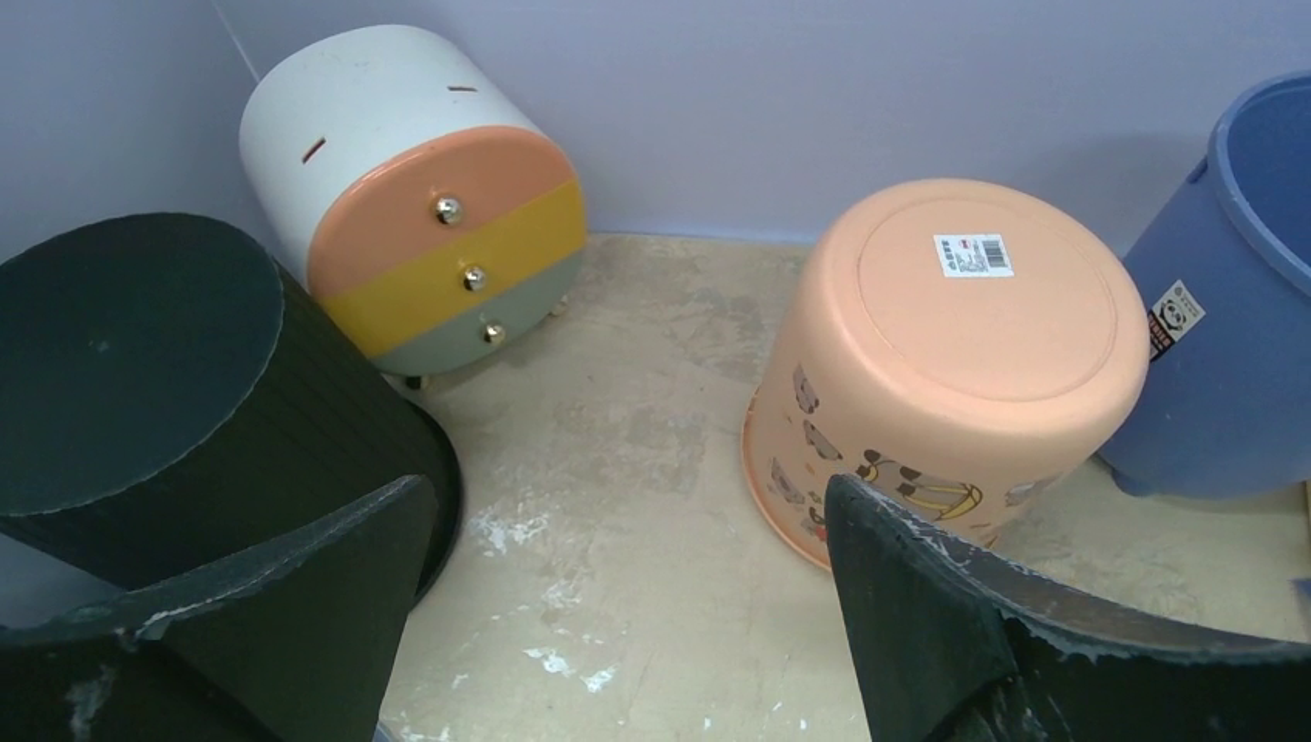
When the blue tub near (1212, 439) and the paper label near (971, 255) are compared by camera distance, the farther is the blue tub.
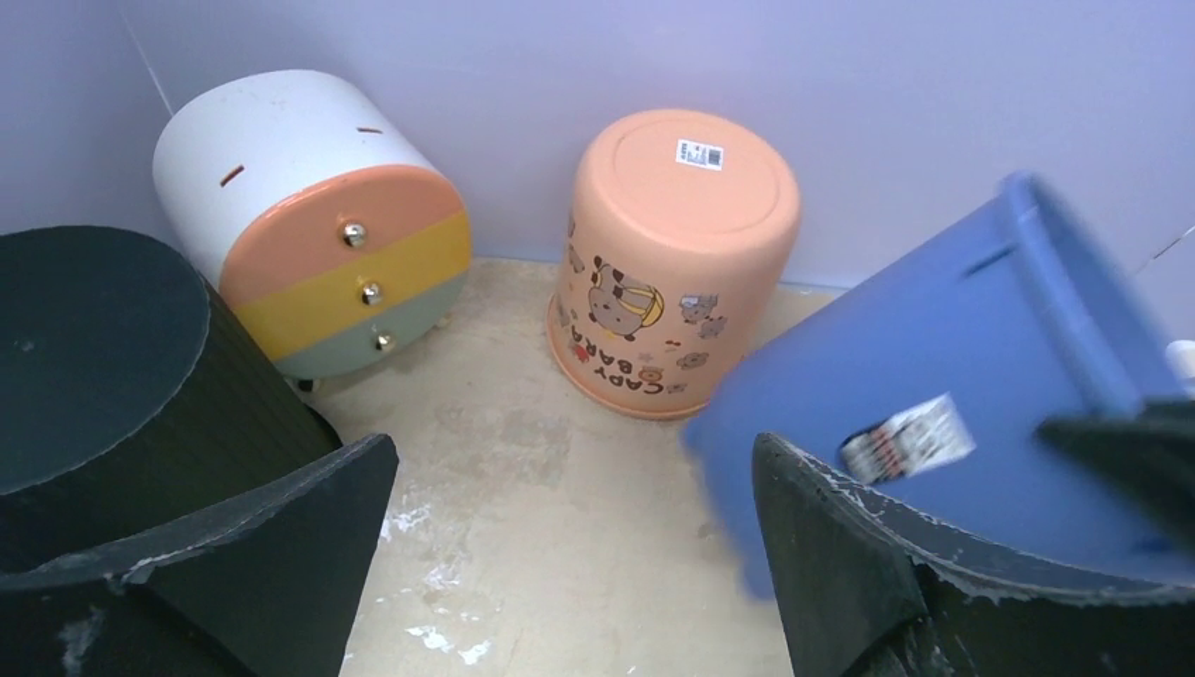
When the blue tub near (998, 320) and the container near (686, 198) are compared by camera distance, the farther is the container.
